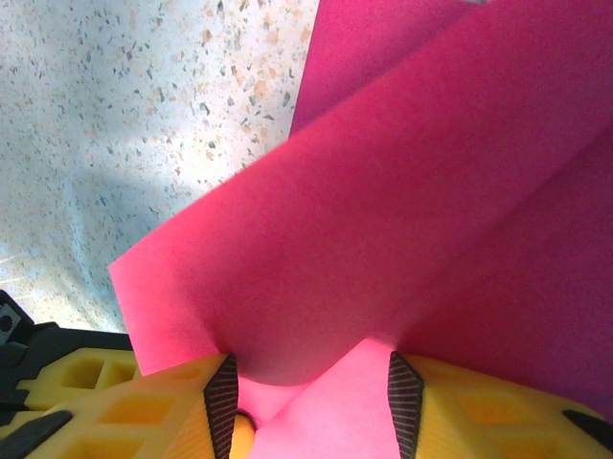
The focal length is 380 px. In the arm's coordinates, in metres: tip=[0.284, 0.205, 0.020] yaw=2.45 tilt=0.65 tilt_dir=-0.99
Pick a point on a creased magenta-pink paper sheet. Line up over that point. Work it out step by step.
Creased magenta-pink paper sheet: pixel (433, 220)
Spot straight below the gripper: (316, 369)
Gap right in the image ≈ 0.024 m
Gap up in the image ≈ 0.041 m
Image right, in the arm's axes = (cos(yaw), sin(yaw)) = (cos(2.45), sin(2.45)) = (-0.770, 0.638)
Image up, in the arm's axes = (-sin(yaw), cos(yaw)) = (-0.638, -0.770)
Move = gap right × image right + gap up × image up = 0.024 × (-0.770, 0.638) + 0.041 × (-0.638, -0.770) = (-0.045, -0.016) m
Goal = tip + move = (0.284, 0.205) + (-0.045, -0.016) = (0.239, 0.189) m
Length of the move = √((-0.045)² + (-0.016)²) = 0.048 m
Lined up to begin with (within 0.02 m)? 0.048 ≥ 0.02, so no
